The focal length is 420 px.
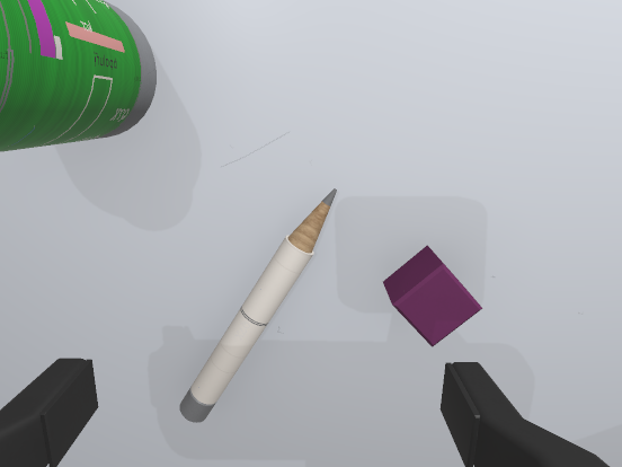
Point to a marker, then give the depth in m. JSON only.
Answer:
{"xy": [255, 314], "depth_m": 0.175}

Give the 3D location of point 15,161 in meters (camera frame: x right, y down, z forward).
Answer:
(-0.120, -0.029, 0.171)

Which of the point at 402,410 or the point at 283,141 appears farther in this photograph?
the point at 402,410

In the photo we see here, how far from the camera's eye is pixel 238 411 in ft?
0.671

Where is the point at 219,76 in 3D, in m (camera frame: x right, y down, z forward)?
(-0.035, -0.061, 0.162)

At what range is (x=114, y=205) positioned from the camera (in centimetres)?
17.6

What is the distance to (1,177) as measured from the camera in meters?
0.173

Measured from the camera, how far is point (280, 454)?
21.2 centimetres

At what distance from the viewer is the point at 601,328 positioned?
0.629 ft

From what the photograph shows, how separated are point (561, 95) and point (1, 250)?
0.239 m

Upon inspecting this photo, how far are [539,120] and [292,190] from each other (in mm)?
102

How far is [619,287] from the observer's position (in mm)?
186

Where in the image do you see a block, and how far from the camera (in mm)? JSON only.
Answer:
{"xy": [429, 297], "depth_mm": 161}

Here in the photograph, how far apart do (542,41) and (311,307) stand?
14.1cm

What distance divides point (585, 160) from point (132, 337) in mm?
209

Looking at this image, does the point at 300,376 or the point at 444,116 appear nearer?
the point at 444,116

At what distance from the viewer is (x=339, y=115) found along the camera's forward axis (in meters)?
0.166

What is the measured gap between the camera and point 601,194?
0.572 ft
